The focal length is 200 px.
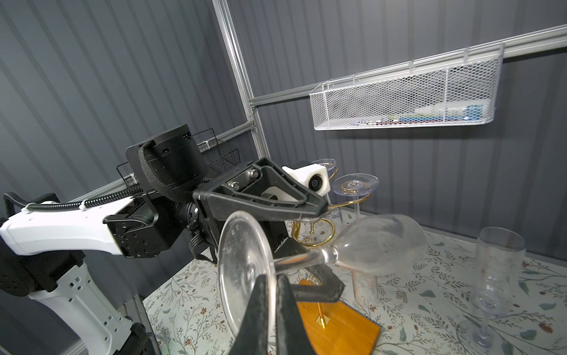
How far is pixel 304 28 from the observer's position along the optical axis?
0.649 metres

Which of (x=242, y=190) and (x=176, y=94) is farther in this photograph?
(x=176, y=94)

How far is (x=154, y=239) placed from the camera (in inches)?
8.96

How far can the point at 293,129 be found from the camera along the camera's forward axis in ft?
2.875

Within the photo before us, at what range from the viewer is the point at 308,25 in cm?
63.6

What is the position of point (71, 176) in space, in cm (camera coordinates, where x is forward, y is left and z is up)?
(58.4, 59.4, -0.9)

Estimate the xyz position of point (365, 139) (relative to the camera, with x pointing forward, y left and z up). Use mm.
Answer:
(671, -312, 106)

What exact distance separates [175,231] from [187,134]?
4.53 inches

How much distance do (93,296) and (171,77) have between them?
662mm

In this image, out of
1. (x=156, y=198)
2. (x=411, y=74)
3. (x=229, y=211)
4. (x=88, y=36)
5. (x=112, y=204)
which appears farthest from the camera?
(x=88, y=36)

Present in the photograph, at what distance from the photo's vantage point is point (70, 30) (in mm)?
554

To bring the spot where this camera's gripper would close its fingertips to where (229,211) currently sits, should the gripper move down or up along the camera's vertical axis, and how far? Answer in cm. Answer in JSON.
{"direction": "up", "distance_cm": 2.5}

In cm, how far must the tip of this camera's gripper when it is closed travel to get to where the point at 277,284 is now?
0.7

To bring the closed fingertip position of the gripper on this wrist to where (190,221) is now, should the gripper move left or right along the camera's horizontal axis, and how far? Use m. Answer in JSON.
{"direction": "left", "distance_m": 0.086}

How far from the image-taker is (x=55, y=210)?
270 millimetres

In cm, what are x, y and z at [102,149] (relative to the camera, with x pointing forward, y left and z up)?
(62.7, 53.8, 7.0)

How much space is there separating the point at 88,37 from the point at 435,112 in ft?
3.095

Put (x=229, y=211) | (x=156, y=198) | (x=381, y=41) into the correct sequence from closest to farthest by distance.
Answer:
(x=229, y=211) < (x=156, y=198) < (x=381, y=41)

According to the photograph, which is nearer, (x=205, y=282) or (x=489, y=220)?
(x=489, y=220)

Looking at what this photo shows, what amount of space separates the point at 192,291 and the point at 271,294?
0.729 metres

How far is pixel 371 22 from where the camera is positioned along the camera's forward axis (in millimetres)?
520

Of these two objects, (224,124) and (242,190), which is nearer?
(242,190)

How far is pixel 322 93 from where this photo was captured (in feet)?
1.858

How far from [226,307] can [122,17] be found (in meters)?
0.863

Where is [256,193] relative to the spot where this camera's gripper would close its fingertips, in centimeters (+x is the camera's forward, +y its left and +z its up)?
(6.7, 1.3, 3.5)

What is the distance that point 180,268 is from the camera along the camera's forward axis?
0.835 metres

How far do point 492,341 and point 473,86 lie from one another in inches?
17.57
